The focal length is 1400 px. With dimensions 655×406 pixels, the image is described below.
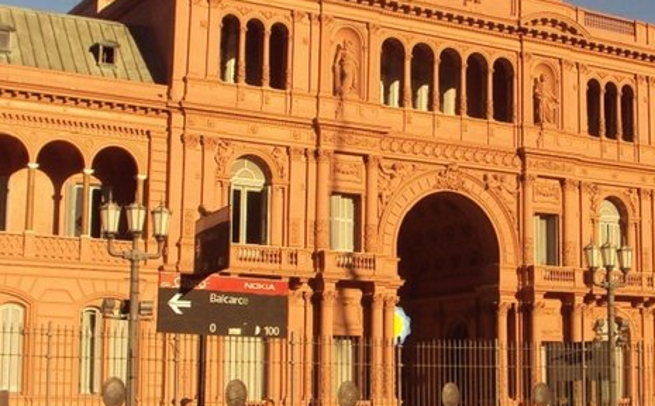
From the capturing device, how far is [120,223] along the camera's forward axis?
158ft

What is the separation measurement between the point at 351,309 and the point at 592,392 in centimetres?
939

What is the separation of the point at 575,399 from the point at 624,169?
52.2 ft

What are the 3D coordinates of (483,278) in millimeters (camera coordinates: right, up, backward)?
(6189, -2986, -55495)

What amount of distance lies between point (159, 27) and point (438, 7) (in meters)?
10.9

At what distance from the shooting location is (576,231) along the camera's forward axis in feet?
184

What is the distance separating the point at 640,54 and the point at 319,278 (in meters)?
19.0

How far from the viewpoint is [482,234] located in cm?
5542

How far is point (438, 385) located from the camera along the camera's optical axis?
56295mm

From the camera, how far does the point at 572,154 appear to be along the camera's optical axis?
5634cm

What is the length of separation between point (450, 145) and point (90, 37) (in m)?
14.0

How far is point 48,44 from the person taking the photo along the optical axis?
160 ft

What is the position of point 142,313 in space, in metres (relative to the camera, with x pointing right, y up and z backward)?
(-5.52, -3.31, -42.71)

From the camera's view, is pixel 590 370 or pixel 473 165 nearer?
pixel 590 370

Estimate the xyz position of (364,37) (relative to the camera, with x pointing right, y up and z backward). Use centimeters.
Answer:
(136, 617, -5215)

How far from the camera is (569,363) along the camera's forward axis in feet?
149

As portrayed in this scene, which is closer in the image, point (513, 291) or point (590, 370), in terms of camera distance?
point (590, 370)

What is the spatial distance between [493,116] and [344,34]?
24.9 ft

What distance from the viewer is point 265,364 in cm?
4901

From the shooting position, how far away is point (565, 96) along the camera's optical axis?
187 ft
